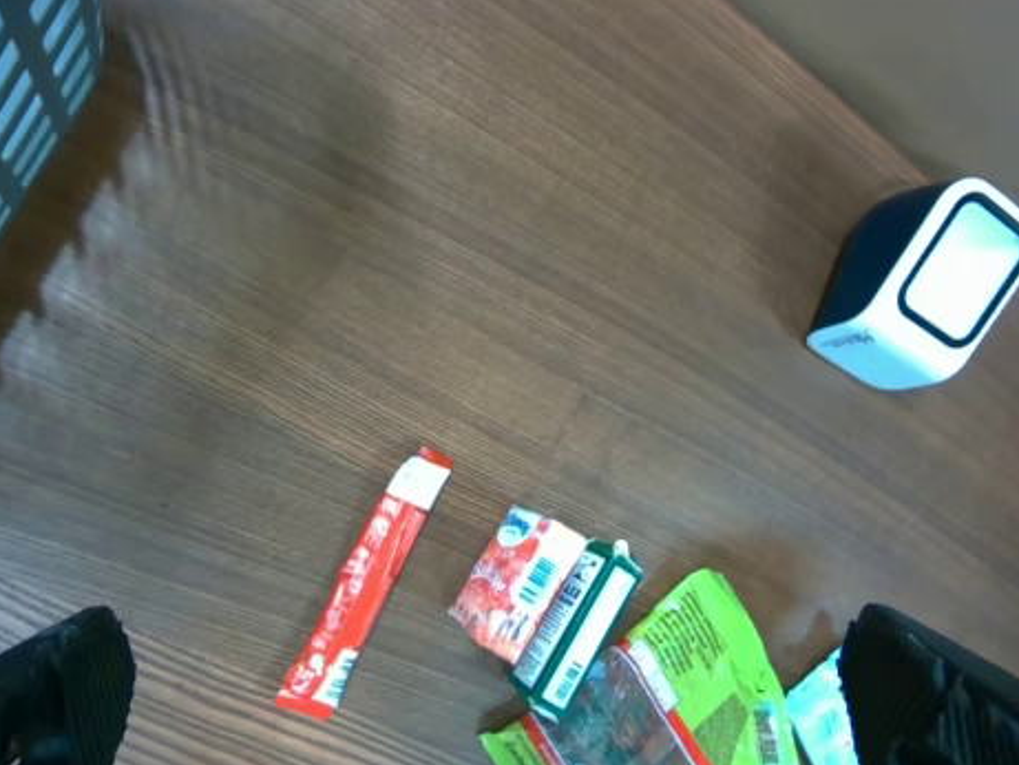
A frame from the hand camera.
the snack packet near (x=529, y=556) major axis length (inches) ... 2.8
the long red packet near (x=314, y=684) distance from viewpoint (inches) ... 14.7
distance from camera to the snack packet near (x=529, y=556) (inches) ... 14.6
